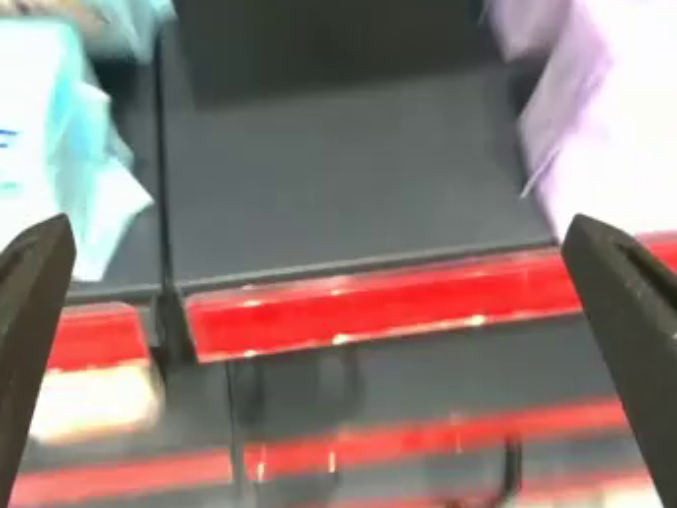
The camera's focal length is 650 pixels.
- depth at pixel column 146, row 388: 0.61 m.
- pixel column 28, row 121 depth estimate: 0.26 m.
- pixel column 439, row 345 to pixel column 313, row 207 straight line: 0.45 m.
